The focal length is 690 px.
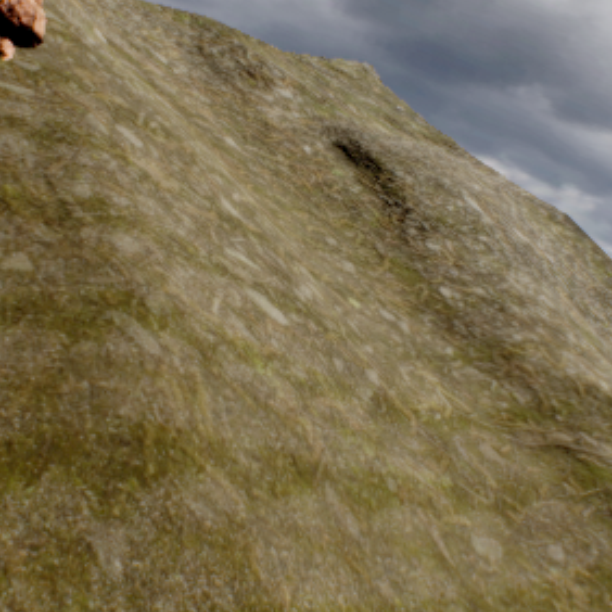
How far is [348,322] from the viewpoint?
23.7 m

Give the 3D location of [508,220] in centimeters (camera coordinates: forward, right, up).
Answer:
(4349, 1277, 560)

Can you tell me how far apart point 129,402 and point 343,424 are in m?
6.65

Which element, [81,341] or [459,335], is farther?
[459,335]

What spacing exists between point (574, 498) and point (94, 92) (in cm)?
1922

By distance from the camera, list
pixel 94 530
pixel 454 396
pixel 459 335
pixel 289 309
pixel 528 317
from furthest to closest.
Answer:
pixel 528 317 > pixel 459 335 > pixel 454 396 > pixel 289 309 > pixel 94 530

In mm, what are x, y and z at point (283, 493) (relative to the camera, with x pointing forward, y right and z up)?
(14269, -452, -3588)

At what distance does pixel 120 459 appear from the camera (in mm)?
12062

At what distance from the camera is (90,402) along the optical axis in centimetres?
1251

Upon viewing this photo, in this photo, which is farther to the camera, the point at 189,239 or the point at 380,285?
the point at 380,285

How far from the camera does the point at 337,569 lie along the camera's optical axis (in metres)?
13.9

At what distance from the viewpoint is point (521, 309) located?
105 ft

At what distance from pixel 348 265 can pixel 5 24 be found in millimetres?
15529

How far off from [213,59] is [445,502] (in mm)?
33437

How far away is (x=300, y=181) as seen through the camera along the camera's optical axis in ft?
113

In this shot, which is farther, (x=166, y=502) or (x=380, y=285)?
(x=380, y=285)

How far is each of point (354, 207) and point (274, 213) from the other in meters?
7.21

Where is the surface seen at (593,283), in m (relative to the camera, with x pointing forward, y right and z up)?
(47.02, 19.29, 1.79)

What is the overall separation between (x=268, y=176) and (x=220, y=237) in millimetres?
12286

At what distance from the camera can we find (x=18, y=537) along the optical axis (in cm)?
1049

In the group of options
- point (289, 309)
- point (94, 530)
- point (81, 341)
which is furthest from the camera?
point (289, 309)

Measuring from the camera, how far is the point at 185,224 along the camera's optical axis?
1907 cm

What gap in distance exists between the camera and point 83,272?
47.6 ft
